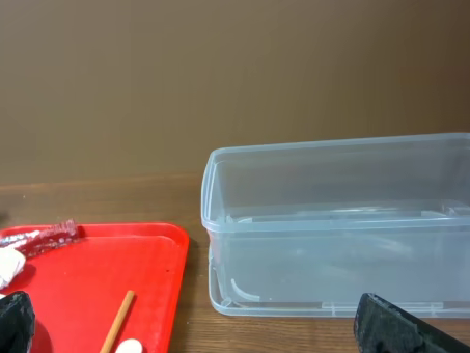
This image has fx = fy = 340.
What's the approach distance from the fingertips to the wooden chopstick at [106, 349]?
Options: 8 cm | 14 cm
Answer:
14 cm
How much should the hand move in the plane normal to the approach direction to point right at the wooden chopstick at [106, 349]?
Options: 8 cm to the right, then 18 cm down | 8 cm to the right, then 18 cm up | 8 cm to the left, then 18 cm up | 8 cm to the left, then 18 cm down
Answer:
8 cm to the left, then 18 cm down
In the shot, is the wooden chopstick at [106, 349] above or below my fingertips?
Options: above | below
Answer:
below
